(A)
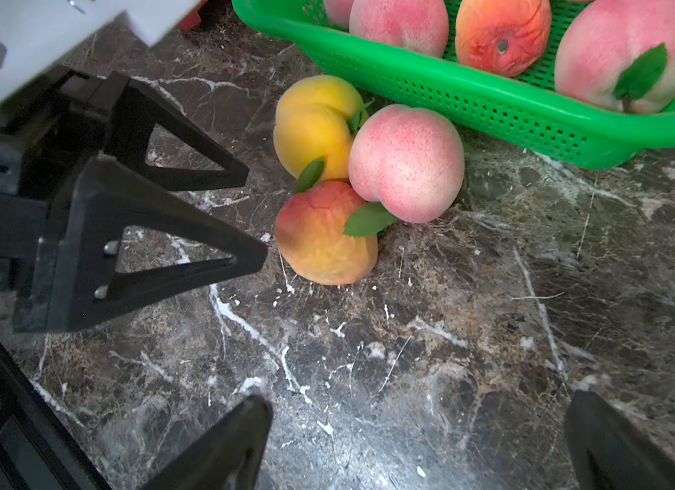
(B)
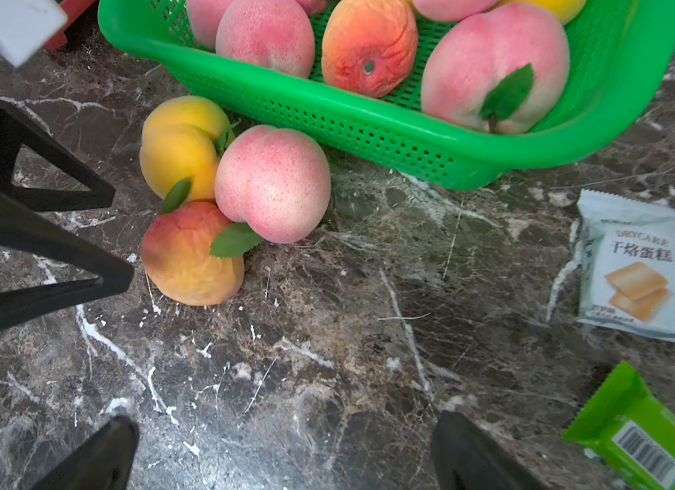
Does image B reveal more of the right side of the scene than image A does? Yes.
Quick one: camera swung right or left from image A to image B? Right.
